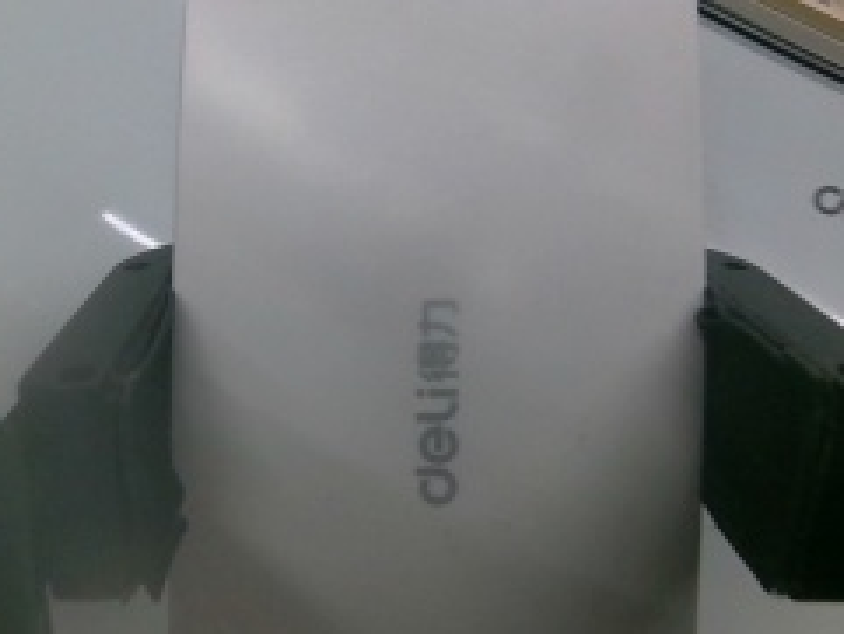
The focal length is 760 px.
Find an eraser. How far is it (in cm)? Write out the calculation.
Position in the image: (432, 285)
Edges: (176, 259), (702, 265)
Apparent size = sqrt((702 - 176)**2 + (265 - 259)**2) = 526 px
Actual size ~ 5.9 cm
Depth = focal length * actual size / apparent size = 760 * 5.9 / 526 = 8.5 cm
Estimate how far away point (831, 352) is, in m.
0.071
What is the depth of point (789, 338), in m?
0.074
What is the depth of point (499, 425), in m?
0.084
